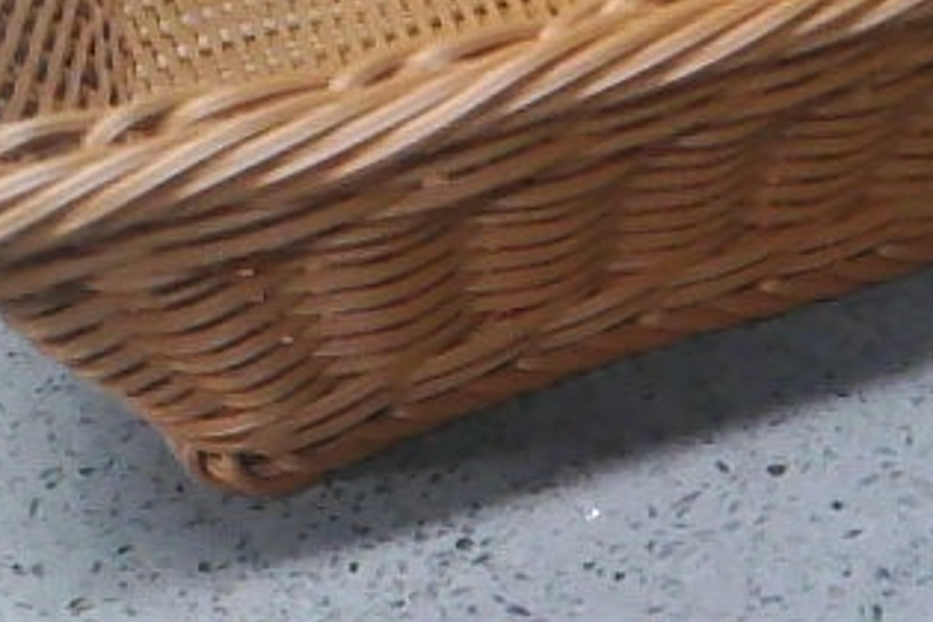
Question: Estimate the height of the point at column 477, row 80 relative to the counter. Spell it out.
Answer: six centimetres

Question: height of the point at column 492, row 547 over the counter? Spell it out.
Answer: zero centimetres

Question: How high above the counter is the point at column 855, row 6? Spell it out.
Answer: six centimetres

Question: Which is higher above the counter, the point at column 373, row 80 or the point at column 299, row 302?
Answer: the point at column 373, row 80

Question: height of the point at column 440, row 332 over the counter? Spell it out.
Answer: two centimetres

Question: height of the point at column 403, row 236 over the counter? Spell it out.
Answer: four centimetres

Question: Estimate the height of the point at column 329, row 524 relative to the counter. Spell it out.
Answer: zero centimetres

